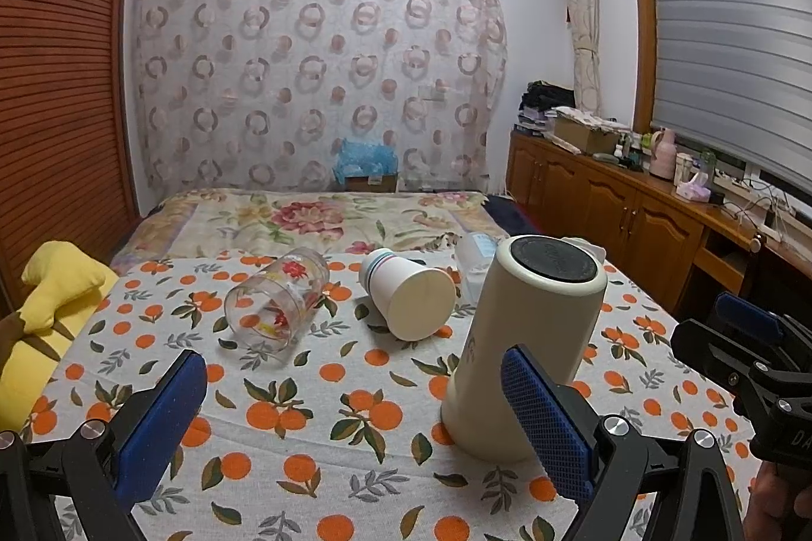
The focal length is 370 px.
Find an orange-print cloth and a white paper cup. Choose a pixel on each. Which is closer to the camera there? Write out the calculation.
Orange-print cloth: pixel (318, 480), depth ≈ 19.6 cm
White paper cup: pixel (413, 295), depth ≈ 30.4 cm
Compare the depths: 19.6 < 30.4
Answer: orange-print cloth
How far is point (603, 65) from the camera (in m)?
1.666
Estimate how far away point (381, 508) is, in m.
0.178
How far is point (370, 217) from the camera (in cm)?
132.8
